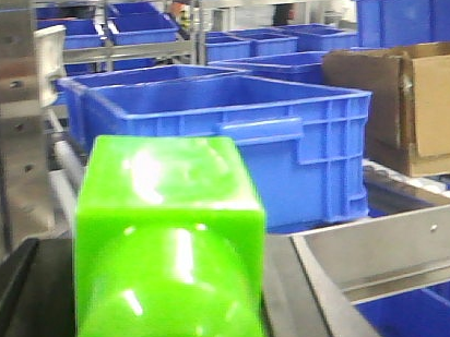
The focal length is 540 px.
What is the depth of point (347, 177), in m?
0.659
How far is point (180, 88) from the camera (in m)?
1.029
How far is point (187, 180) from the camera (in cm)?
9.2
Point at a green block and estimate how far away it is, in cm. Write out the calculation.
Pixel: (167, 208)
Opposite edges: (73, 269), (262, 269)
Apparent span = 262 - 73 = 189 px
Actual span ≈ 3.0 cm
Distance from the camera = focal length · actual span / apparent span = 540 · 3.0 / 189 = 8.6 cm
